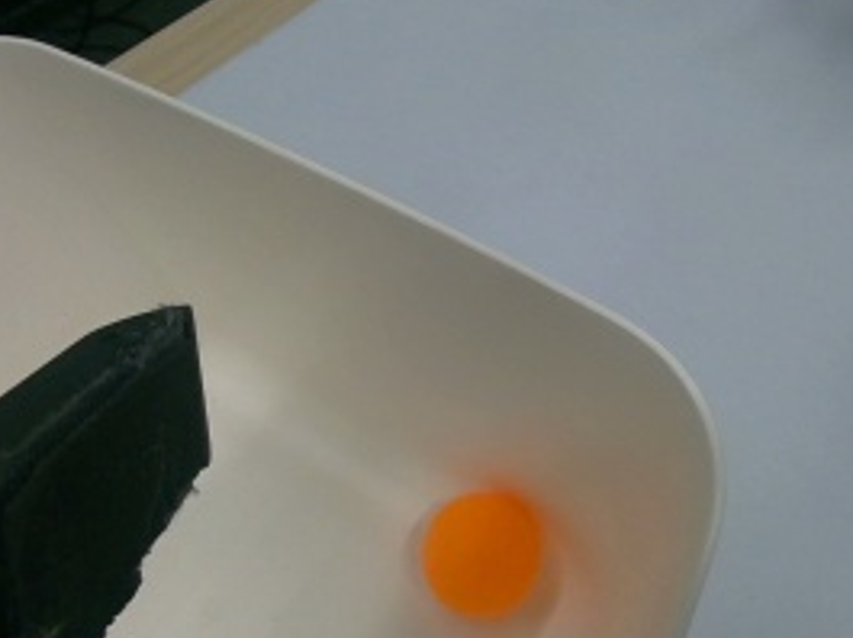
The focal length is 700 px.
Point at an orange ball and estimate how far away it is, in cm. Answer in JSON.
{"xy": [484, 549], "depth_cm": 23.5}
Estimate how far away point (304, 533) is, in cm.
26.5
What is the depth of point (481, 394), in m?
0.204
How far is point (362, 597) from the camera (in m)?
0.251
